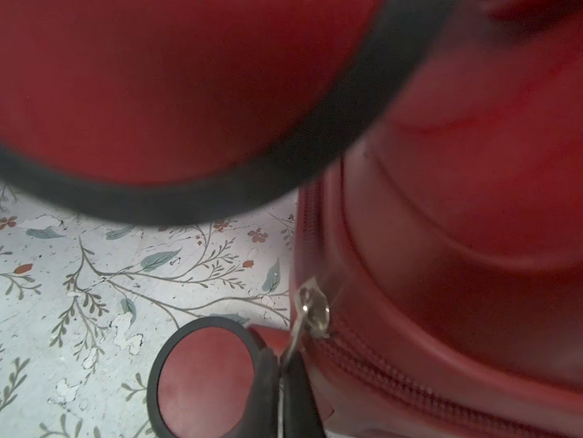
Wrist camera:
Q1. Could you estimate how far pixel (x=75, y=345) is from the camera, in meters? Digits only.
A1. 0.174

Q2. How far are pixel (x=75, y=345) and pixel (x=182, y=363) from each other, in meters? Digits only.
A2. 0.073

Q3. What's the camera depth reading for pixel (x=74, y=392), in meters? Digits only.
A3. 0.159

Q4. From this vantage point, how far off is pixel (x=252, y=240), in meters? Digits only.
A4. 0.243

